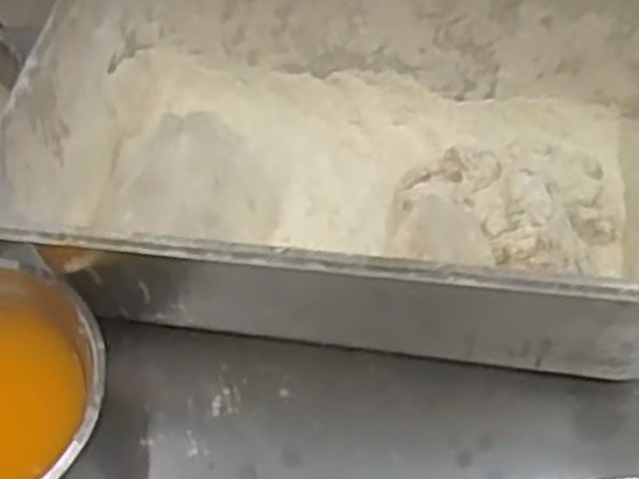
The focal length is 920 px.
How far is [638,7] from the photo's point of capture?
768 millimetres

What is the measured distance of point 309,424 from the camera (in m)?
0.67

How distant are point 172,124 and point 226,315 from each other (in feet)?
0.49

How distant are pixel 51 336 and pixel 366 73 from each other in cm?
37.7

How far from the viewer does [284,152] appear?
82.4 centimetres

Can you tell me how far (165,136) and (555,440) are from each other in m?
0.36

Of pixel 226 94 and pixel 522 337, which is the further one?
pixel 226 94

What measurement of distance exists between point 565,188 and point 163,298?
32.6 cm

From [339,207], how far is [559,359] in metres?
0.22

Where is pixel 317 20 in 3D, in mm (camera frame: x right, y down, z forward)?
(-3, -190, 806)

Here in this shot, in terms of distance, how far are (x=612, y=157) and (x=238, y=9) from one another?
348 mm

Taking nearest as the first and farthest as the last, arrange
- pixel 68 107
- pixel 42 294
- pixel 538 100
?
pixel 42 294 → pixel 68 107 → pixel 538 100

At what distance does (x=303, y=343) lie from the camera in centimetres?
70.2

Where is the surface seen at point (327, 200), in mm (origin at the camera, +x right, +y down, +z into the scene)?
(6, -33, 788)

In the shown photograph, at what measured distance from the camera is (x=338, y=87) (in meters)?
0.85

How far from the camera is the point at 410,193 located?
29.98 inches

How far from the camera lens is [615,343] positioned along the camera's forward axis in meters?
0.65

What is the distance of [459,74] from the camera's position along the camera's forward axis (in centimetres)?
84.1

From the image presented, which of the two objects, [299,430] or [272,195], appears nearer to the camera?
[299,430]

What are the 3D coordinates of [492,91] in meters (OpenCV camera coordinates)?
(0.154, -0.132, 0.843)

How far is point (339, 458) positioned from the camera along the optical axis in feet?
2.17

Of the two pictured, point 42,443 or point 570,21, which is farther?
point 570,21

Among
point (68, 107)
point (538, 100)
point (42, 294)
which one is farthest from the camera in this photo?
point (538, 100)
